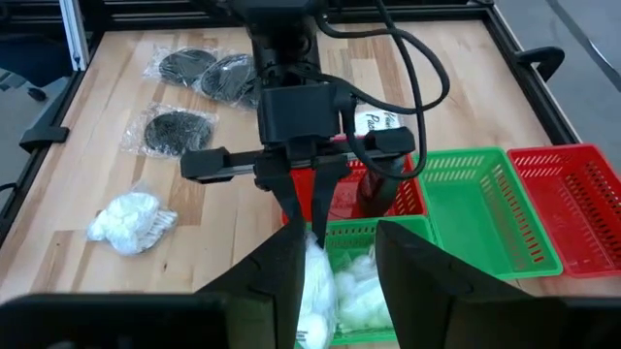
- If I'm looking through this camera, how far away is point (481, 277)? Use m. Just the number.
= 0.065
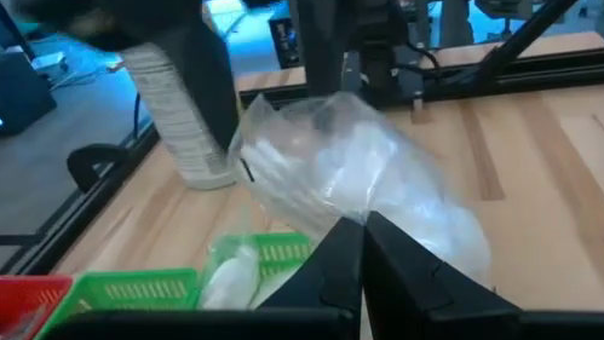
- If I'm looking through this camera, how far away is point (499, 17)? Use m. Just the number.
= 2.030
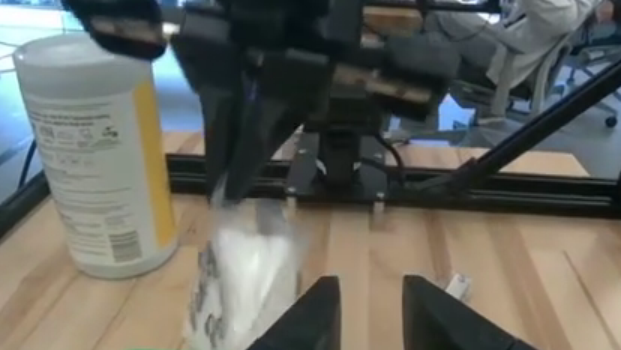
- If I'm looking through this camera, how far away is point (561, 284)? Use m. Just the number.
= 0.476
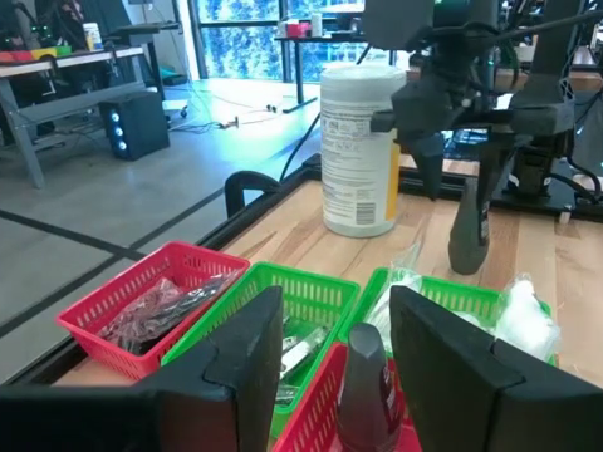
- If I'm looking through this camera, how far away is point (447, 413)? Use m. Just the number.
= 0.072
